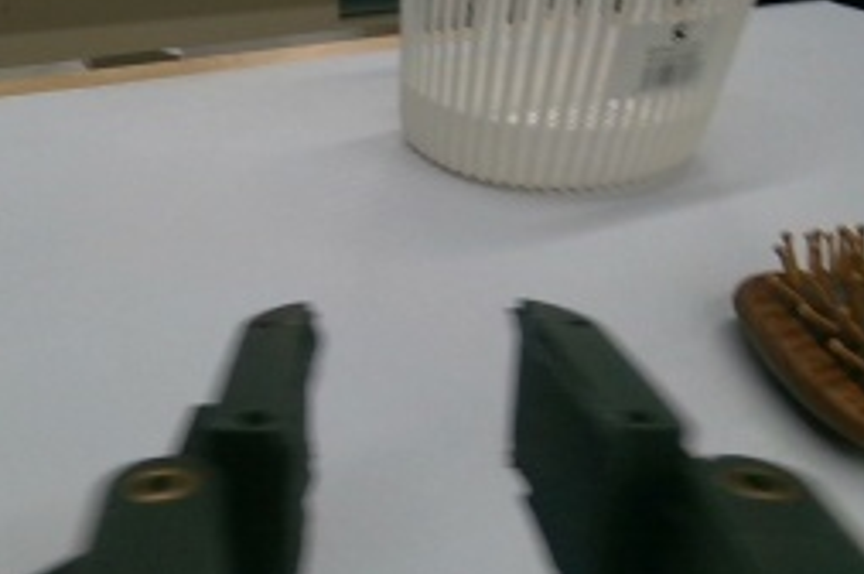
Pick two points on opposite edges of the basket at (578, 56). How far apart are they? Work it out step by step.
True size: about 13.8 cm
Edges: (401, 51), (735, 51)
Size in pixels = 735 - 401 = 334 px
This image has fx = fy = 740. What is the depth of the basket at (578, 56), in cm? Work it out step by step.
Depth = focal length * true size / size in pixels = 740 * 13.8 / 334 = 30.6 cm
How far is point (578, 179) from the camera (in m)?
0.315
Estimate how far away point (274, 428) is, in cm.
7.4
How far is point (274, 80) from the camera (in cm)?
43.0
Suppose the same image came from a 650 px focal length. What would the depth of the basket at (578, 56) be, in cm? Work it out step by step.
Depth = focal length * true size / size in pixels = 650 * 13.8 / 334 = 26.9 cm
